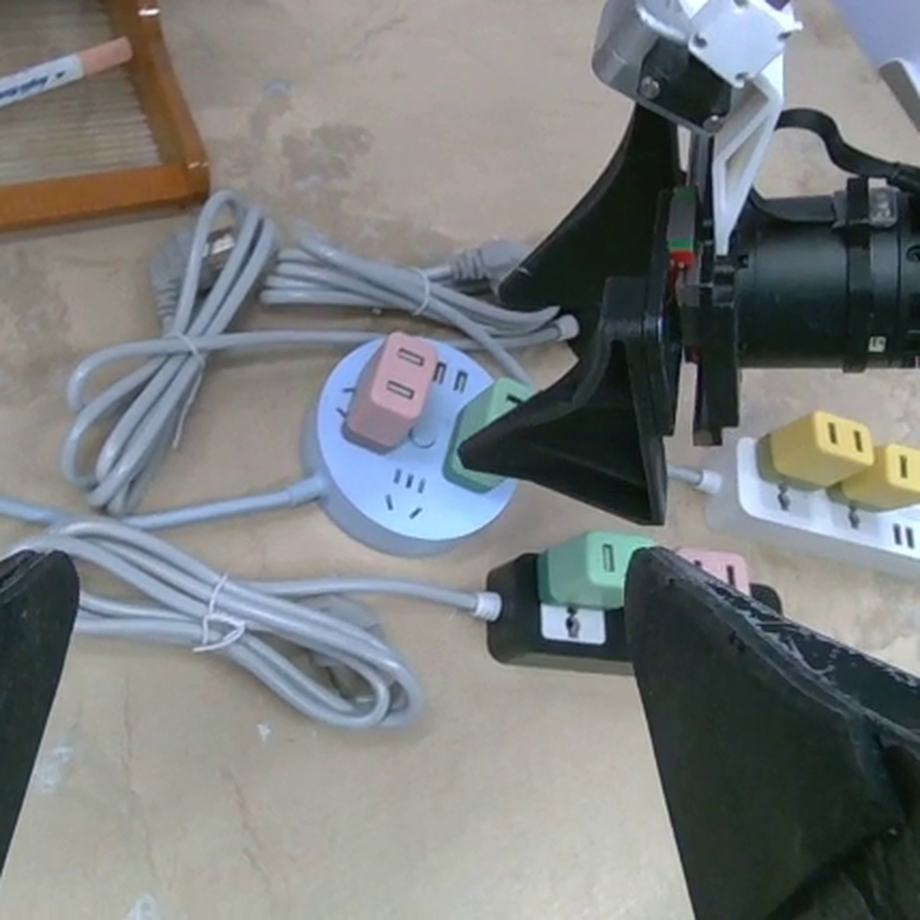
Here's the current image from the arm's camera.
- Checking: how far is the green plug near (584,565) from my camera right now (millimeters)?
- 413 mm
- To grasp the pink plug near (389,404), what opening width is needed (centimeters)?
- 3.1 cm
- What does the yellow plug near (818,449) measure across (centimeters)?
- 5.3 cm
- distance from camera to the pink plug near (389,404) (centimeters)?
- 40.4 cm
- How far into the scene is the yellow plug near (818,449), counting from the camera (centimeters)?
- 48.0 cm
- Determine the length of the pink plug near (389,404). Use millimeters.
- 54 mm
